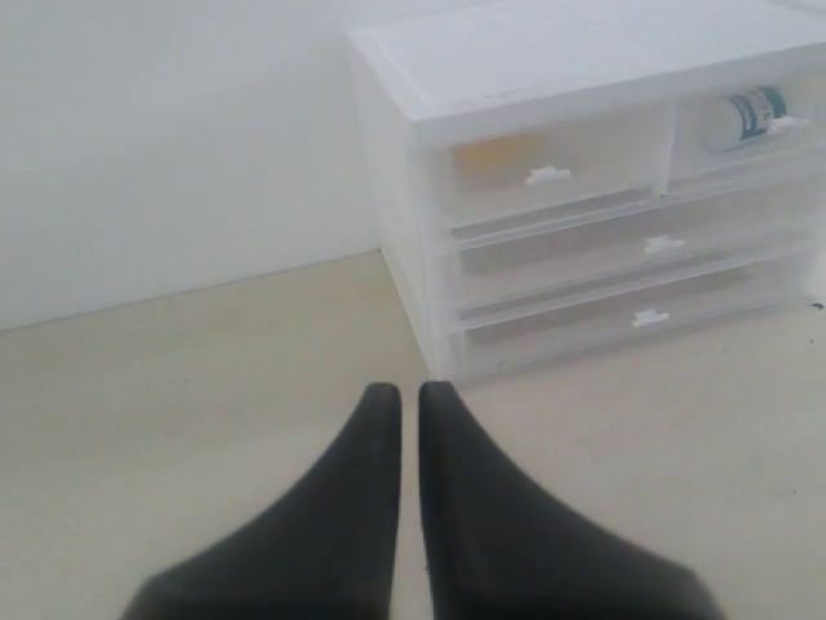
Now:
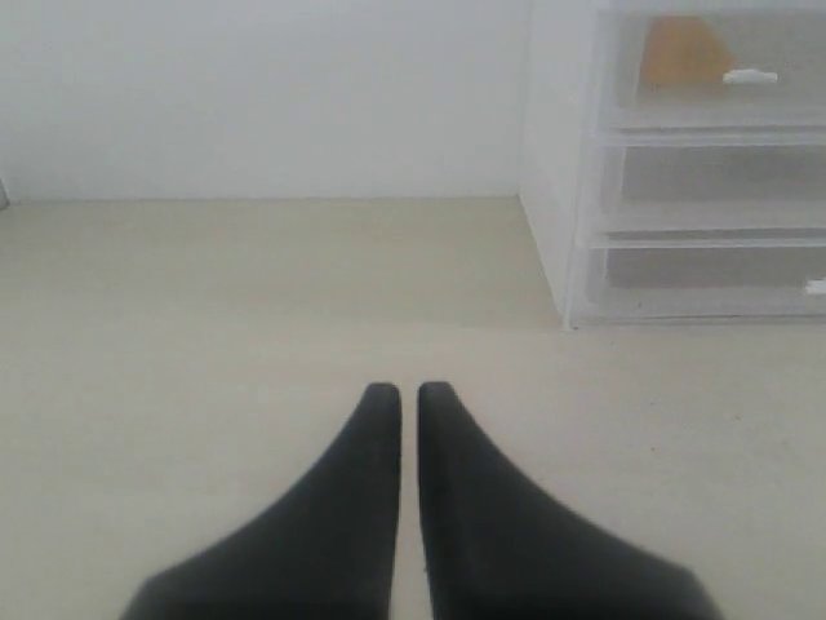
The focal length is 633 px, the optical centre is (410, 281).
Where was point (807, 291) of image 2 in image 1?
[634, 325]
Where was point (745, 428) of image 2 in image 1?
[598, 475]
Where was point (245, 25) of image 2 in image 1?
[67, 145]
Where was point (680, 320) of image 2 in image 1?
[537, 369]
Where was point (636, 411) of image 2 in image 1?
hidden
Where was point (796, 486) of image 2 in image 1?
[643, 527]
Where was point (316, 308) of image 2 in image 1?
[204, 429]
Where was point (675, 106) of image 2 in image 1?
[491, 205]
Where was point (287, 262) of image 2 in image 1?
[166, 379]
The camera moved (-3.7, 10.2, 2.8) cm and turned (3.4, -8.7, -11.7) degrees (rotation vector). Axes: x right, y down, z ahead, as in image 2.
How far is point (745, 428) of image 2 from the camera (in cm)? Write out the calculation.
In image 1: (598, 475)
Lens distortion: small
With the camera's turn undone = (598, 475) rotated by (-3.4, 8.7, 11.7) degrees = (661, 576)
Parallax in y = 576 − 428 = 148 px
Pixels from centre = 576 − 281 = 295 px
Depth = (focal length × move down − pixels from centre × move ahead) ÷ parallax = (633 × 10.2 − 295 × 2.8) ÷ 148 = (6456.6 − 826) ÷ 148 = 5630.6 ÷ 148 = 38.0 cm
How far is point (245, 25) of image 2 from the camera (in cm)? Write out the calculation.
In image 1: (67, 145)
Lens distortion: small
With the camera's turn undone = (67, 145) rotated by (-3.4, 8.7, 11.7) degrees = (213, 139)
Parallax in y = 139 − 25 = 114 px
Pixels from centre = 139 − 281 = -142 px
Depth = (focal length × move down − pixels from centre × move ahead) ÷ parallax = (633 × 10.2 − (-142) × 2.8) ÷ 114 = (6456.6 − (-397.6)) ÷ 114 = 6854.2 ÷ 114 = 60.1 cm
